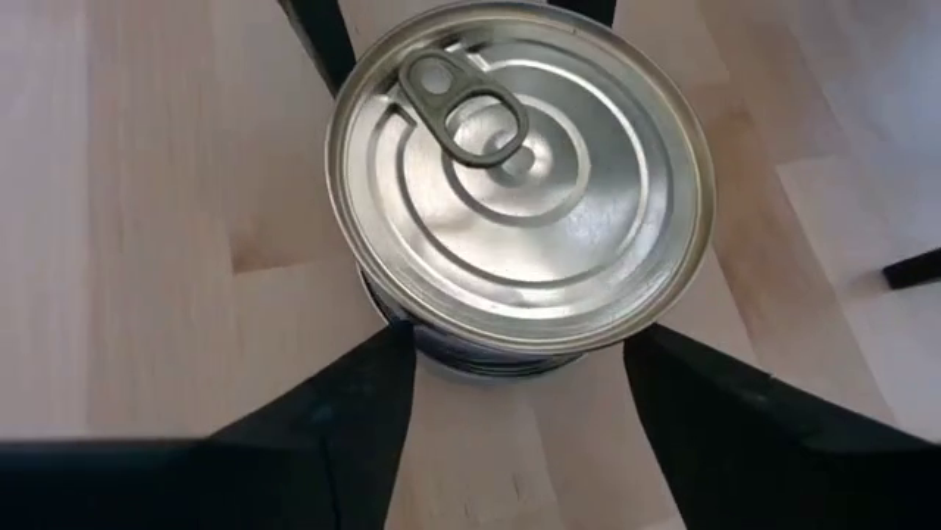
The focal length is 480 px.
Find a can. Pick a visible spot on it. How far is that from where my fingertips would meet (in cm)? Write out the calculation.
Where the fingertips would meet: at (517, 348), depth ≈ 10.9 cm
Can: at (521, 181), depth ≈ 11.1 cm
Ahead = object depth − fingertip depth = 11.1 − 10.9 = 0.2 cm
Right of the fingertips ≈ 0.1 cm
Down from the fingertips ≈ -3.8 cm
Distance = √(ahead² + right² + down²) = √(0.2² + 0.1² + (-3.8)²) = 3.8 cm
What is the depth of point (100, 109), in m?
0.194
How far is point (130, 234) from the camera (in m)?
0.179
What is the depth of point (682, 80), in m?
0.248
